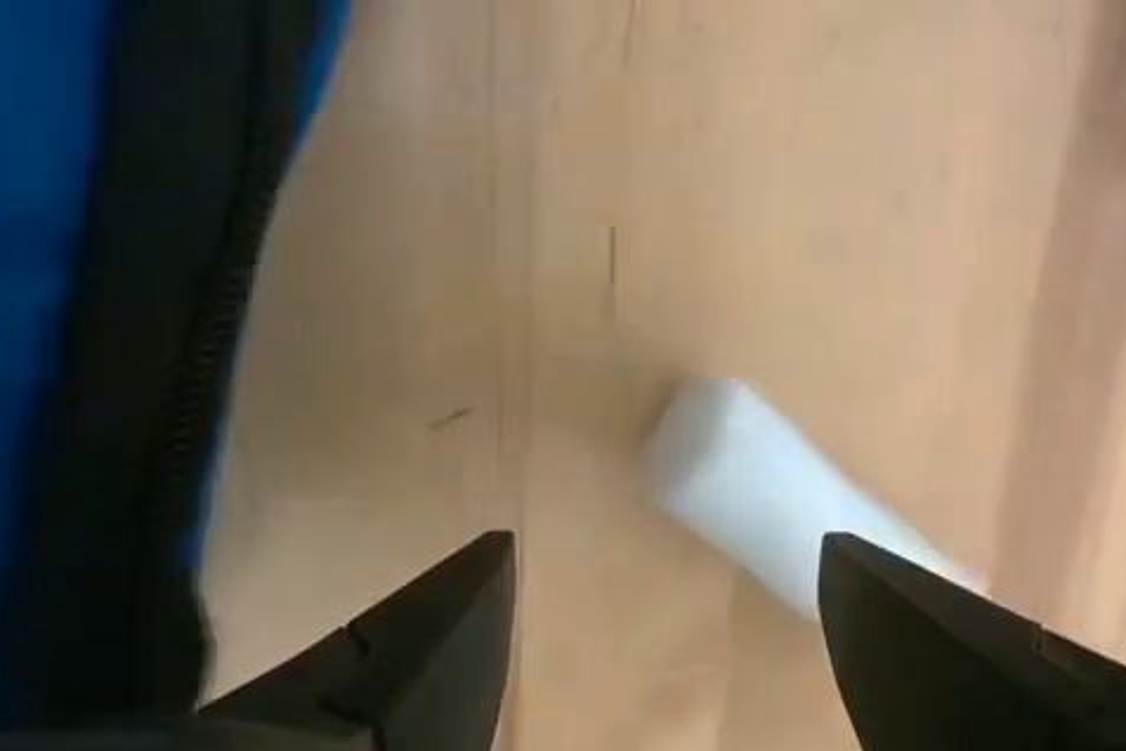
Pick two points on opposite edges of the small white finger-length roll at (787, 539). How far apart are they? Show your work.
Actual span: about 2.7 cm
Edges: (755, 579), (841, 475)
Apparent span = sqrt((841 - 755)^2 + (579 - 475)^2) = 135 px
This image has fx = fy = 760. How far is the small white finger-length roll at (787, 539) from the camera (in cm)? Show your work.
Depth = focal length * actual span / apparent span = 760 * 2.7 / 135 = 15.2 cm
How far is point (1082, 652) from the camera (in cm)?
6.9
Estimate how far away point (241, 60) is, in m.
0.11
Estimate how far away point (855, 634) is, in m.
0.09
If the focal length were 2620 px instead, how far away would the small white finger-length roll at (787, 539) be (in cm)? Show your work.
Depth = focal length * actual span / apparent span = 2620 * 2.7 / 135 = 52.4 cm
